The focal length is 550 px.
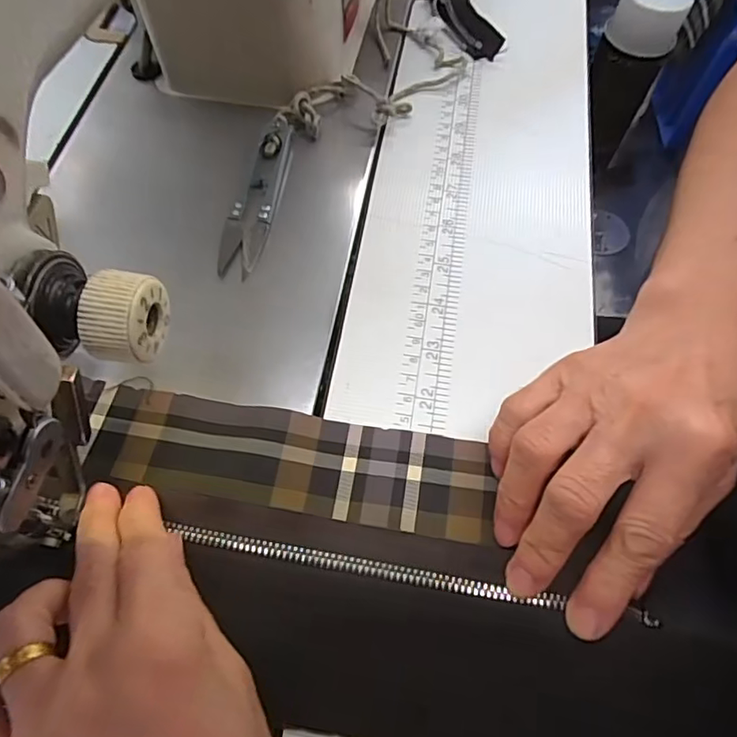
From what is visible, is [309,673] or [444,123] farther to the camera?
[444,123]

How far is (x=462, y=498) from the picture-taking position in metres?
0.23

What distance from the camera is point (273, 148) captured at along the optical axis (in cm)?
31.2

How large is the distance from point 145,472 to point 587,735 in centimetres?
19.0

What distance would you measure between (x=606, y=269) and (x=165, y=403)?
0.52m

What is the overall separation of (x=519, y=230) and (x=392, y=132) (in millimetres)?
98

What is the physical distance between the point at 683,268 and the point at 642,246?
41.2 cm

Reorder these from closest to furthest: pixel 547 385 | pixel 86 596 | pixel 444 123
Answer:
pixel 86 596 → pixel 547 385 → pixel 444 123

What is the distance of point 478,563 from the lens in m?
0.21

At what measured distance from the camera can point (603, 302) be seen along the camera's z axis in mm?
583

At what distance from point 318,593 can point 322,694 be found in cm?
3.3

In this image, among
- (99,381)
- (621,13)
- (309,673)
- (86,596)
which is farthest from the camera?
(621,13)

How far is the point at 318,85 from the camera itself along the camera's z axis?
32.9 cm

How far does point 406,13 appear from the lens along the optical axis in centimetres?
38.8

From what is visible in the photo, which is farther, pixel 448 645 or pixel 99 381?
pixel 99 381

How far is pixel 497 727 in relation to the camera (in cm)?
18.9

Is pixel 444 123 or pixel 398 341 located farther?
pixel 444 123

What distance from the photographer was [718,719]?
7.47 inches

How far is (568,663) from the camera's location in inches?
7.84

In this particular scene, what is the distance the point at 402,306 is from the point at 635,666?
17.4cm

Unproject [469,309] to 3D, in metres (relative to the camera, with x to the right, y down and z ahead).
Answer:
(0.050, -0.029, 0.274)

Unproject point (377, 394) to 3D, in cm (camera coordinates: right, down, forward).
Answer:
(0.4, 1.2, 24.9)

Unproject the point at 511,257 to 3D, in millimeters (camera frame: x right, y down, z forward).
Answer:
(74, -57, 288)
